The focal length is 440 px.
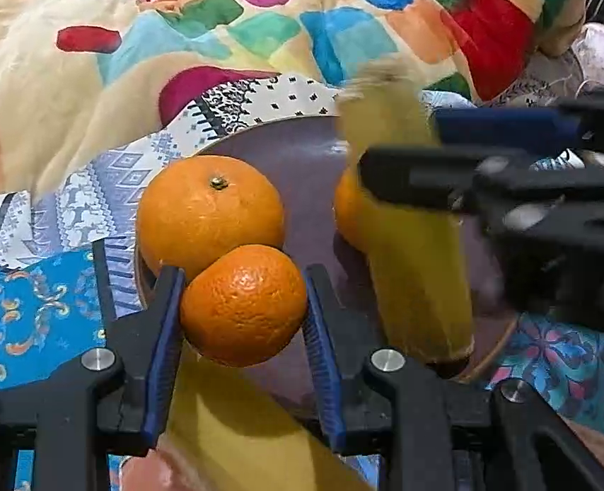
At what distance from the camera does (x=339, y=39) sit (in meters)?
0.491

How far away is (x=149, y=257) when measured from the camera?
0.175 m

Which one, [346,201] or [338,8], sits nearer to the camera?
[346,201]

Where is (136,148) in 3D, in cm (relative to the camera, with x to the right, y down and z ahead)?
(-14.1, -8.1, 34.4)

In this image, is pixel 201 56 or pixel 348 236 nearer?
pixel 348 236

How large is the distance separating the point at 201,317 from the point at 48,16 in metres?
0.616

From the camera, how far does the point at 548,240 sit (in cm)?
6.2

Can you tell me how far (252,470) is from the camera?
0.381ft

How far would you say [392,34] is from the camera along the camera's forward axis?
498 mm

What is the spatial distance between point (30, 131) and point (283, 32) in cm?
30.5

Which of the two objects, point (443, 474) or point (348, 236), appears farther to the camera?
point (348, 236)

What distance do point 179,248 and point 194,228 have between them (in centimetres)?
1.0

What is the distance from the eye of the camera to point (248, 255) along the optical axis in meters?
0.108

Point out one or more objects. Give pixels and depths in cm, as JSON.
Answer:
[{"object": "small orange", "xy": [245, 306], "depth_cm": 9.8}, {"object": "colourful heaped quilt", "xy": [174, 37], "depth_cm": 40.8}, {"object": "banana", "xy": [414, 235], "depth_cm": 14.1}]

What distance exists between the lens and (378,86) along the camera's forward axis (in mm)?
132

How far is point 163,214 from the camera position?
0.169 meters

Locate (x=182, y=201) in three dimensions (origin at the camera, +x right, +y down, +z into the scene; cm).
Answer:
(-4.8, -1.7, 16.9)

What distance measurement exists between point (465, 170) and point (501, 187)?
0.020m
